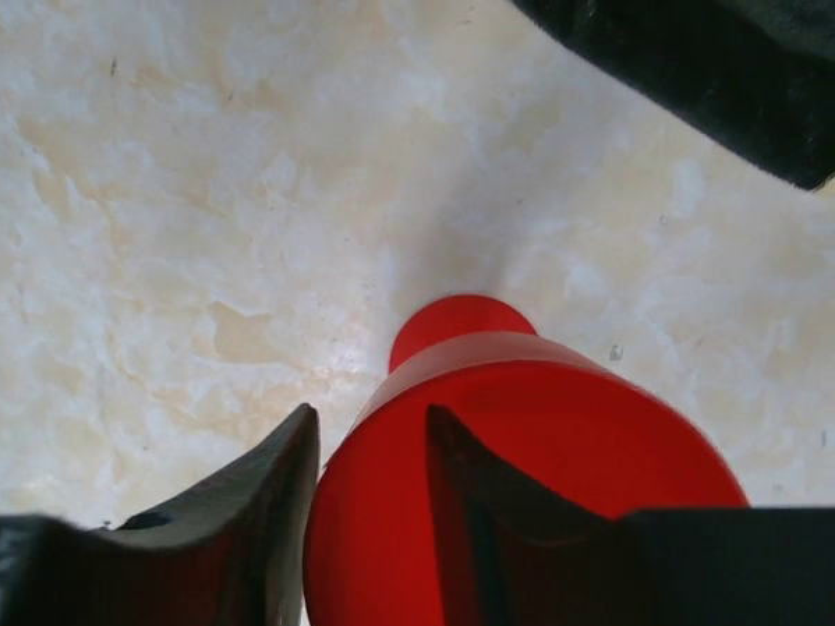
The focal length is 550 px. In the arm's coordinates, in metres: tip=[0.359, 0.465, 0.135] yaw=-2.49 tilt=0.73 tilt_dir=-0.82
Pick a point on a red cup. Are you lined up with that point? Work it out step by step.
Red cup: at (368, 591)
Where the gripper would land if lowered straight down: (375, 413)
Gap right in the image ≈ 0.001 m
Gap up in the image ≈ -0.038 m
Image right, in the arm's axes = (cos(yaw), sin(yaw)) = (cos(-2.49), sin(-2.49)) = (-0.795, -0.606)
Image up, in the arm's axes = (-sin(yaw), cos(yaw)) = (0.606, -0.795)
Move = gap right × image right + gap up × image up = 0.001 × (-0.795, -0.606) + (-0.038) × (0.606, -0.795) = (-0.024, 0.030) m
Target = tip + move = (0.359, 0.465) + (-0.024, 0.030) = (0.335, 0.495) m
Distance to move = √((-0.024)² + 0.030²) = 0.038 m
Lined up (within 0.02 m)? 0.038 ≥ 0.02, so no
